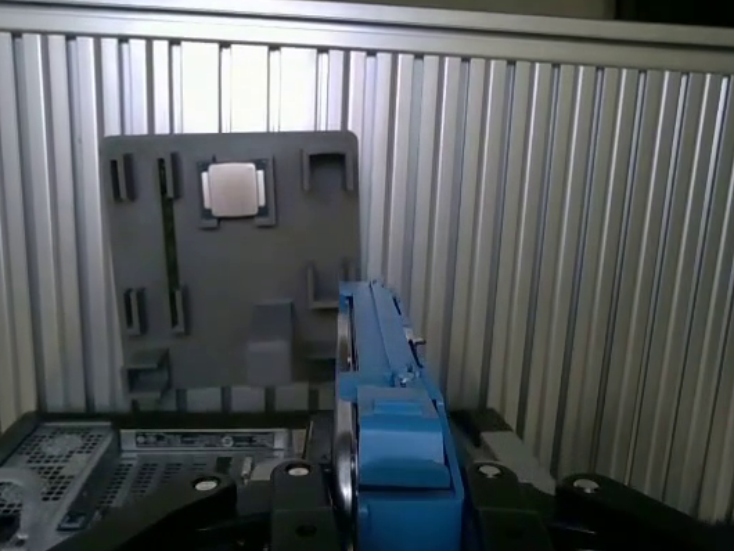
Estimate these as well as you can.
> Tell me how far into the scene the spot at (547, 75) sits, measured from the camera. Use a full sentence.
The distance between the lens and the spot at (547, 75) is 47.3 centimeters.
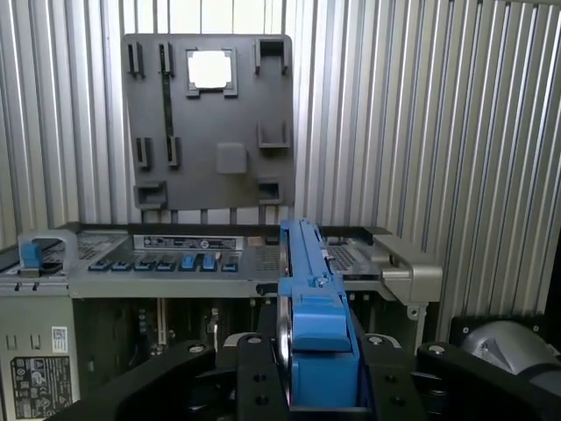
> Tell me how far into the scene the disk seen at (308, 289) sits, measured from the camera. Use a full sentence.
The distance between the lens and the disk seen at (308, 289) is 13.0 centimeters.
